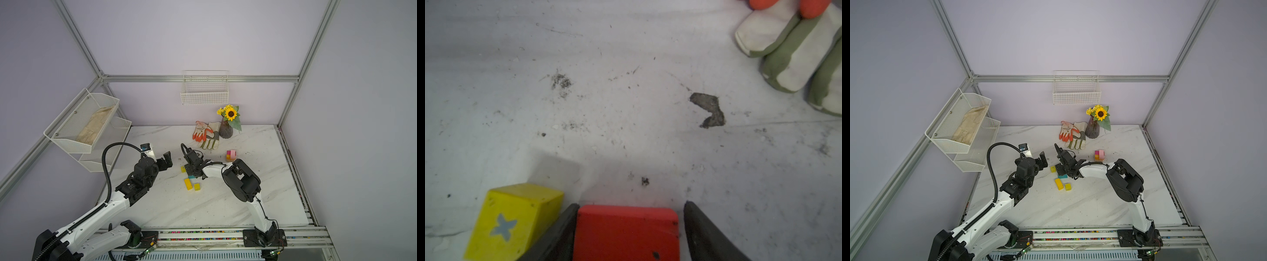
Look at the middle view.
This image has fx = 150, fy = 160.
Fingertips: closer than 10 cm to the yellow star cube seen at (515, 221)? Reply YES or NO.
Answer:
YES
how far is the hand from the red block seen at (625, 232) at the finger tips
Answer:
I'd put it at 1.3 cm.
